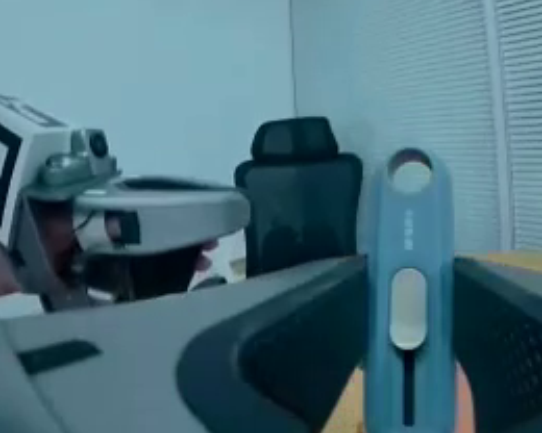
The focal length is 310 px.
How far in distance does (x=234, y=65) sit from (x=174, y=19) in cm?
38.4

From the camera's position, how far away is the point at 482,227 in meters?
0.880

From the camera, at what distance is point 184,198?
21.2 cm

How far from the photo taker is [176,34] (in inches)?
58.64

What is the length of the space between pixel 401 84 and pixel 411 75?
0.192 feet

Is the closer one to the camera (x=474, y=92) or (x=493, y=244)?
(x=474, y=92)

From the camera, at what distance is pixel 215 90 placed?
1.622m

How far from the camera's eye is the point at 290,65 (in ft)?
5.326

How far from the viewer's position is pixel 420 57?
893 mm

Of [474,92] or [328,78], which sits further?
[328,78]

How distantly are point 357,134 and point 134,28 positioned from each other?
116.6 cm

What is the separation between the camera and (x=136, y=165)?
5.047 ft

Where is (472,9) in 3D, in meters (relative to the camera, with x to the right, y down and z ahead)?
(0.560, -0.610, 0.664)

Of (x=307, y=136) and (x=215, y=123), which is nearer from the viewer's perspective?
(x=307, y=136)

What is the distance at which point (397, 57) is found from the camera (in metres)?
0.981

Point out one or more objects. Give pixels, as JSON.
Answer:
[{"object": "knife", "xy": [405, 300]}]

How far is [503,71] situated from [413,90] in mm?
354

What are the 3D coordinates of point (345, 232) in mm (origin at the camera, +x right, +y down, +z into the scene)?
(278, 67, 1255)
